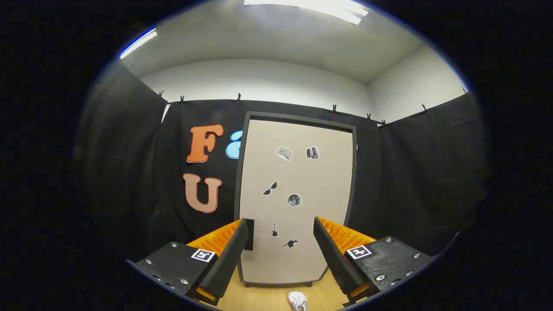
Prompt: For this image, determine the depth of the point at (252, 198).
Response: 36.5 cm

Prompt: For this image, determine the depth of the point at (333, 158).
Response: 41.0 cm

Prompt: For this image, determine the depth of the point at (219, 75).
Response: 115.3 cm

Prompt: For this image, determine the depth of the point at (348, 79).
Response: 143.1 cm

Prompt: For this image, determine the depth of the point at (370, 198).
Response: 99.3 cm

